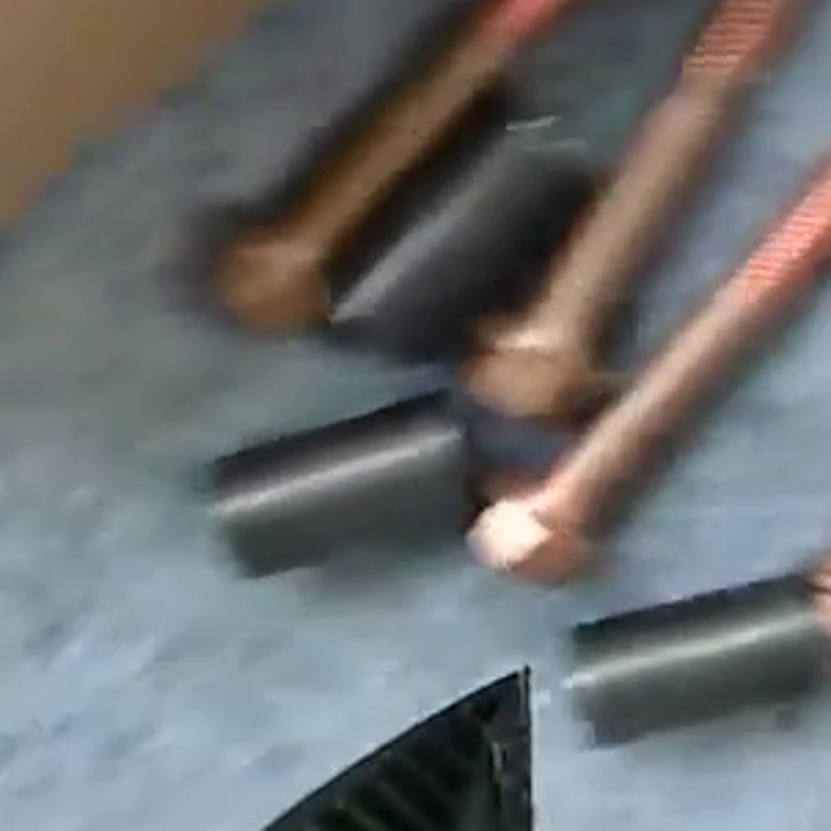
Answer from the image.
1. What's the actual width across the loose sleeve? Give it in inches. Answer in JSON.
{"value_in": 0.7}
2. the depth at the loose sleeve? Give it in inches. Answer in JSON.
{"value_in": 6.8}
3. Tell me how long the loose sleeve is, end to end. Give it in inches. Answer in JSON.
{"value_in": 1.4}
